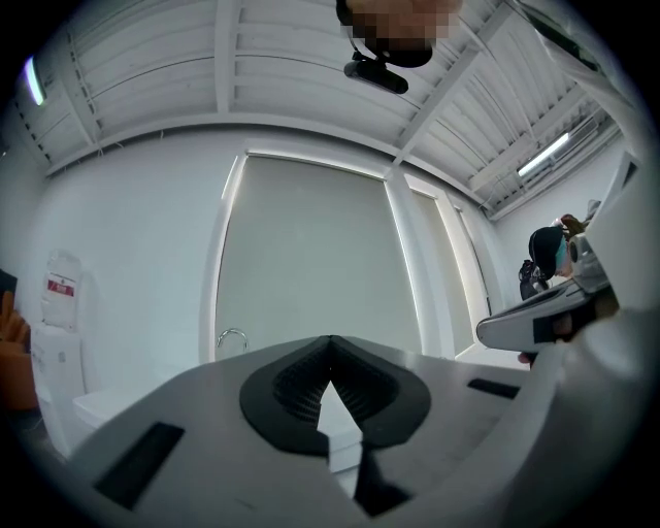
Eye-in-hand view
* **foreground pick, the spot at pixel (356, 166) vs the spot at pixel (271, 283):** spot at pixel (271, 283)
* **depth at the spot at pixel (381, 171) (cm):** 159.0
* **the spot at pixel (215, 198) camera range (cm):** 83.0
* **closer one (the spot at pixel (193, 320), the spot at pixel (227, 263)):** spot at pixel (193, 320)
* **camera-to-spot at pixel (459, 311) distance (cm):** 139.4
